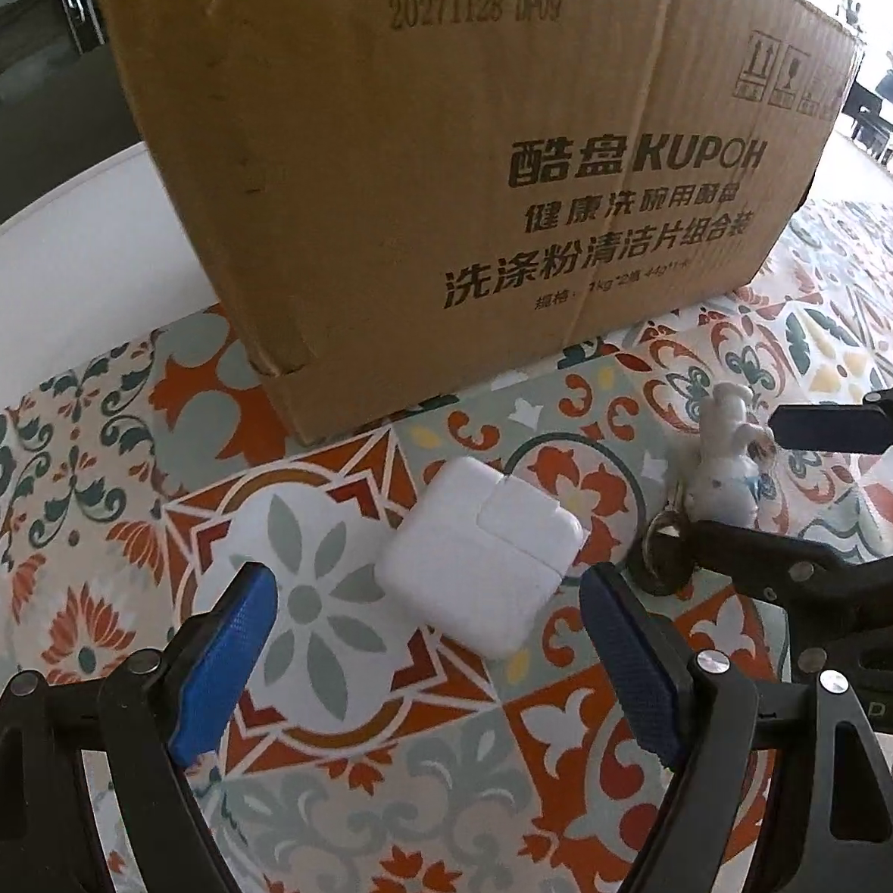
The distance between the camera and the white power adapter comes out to 11.3 centimeters.
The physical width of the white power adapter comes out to 4.3 centimeters.
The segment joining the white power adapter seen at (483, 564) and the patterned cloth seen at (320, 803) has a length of 9.1 centimeters.
